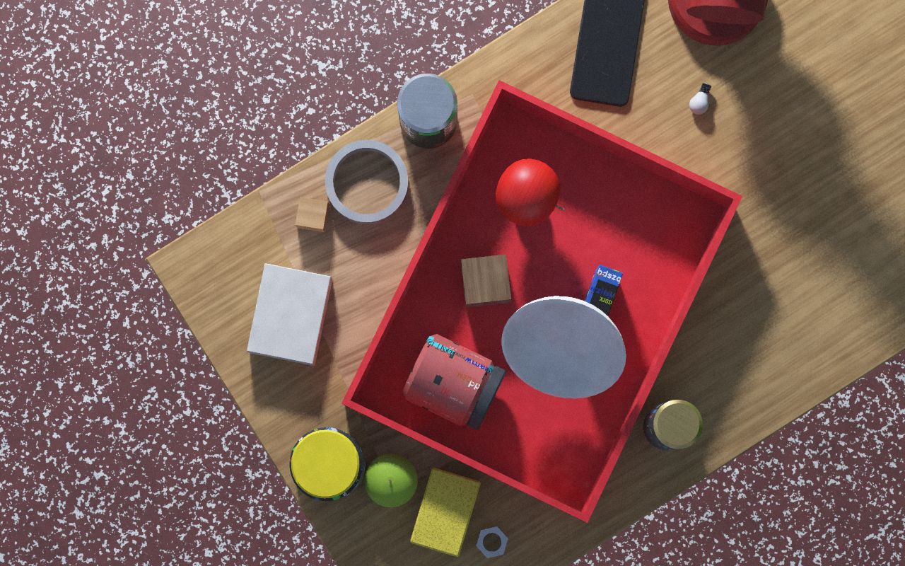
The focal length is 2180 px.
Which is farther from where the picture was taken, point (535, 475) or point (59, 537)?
point (59, 537)

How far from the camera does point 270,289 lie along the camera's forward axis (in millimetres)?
2442

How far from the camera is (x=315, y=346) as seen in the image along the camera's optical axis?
7.994 ft

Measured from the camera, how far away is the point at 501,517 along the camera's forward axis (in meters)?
2.457

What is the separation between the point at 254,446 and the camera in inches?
132.84

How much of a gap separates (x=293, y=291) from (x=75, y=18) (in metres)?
1.157

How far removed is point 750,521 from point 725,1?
1.236 metres

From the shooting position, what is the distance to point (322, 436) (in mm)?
2366

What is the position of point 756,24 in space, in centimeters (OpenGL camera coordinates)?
(34.5, 29.4, -247.4)

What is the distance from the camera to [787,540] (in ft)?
11.026

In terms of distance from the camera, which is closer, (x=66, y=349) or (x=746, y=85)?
(x=746, y=85)

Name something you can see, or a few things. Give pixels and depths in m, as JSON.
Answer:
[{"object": "nut", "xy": [500, 549], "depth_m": 2.437}, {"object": "can", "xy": [673, 425], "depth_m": 2.332}]

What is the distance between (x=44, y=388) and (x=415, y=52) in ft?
2.569

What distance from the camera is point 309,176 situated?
8.171ft

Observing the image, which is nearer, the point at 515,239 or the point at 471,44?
the point at 515,239

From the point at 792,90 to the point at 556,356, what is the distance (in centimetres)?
41.8

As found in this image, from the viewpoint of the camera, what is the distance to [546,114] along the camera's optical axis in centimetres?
244.7

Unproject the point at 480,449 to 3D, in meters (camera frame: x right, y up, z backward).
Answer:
(0.032, -0.188, -2.460)
